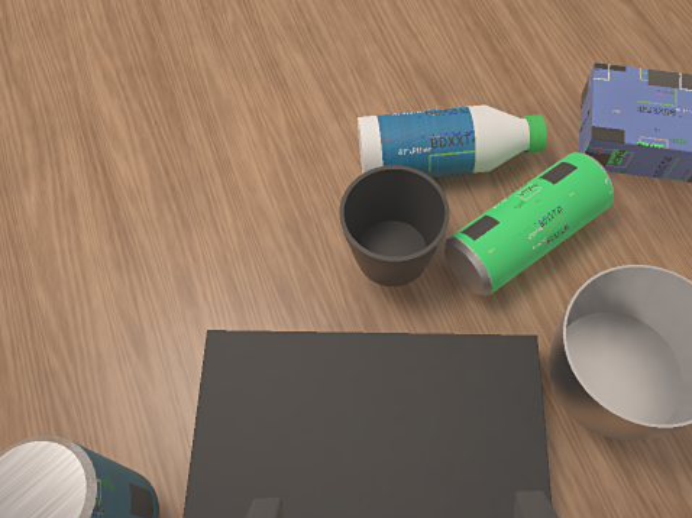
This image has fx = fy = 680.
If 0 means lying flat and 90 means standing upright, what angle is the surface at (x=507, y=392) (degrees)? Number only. 0
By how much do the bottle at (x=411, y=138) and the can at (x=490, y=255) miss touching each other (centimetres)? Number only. 1.8
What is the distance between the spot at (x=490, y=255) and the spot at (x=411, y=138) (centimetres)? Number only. 11.6
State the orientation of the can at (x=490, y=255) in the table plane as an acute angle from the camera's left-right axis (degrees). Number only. 36
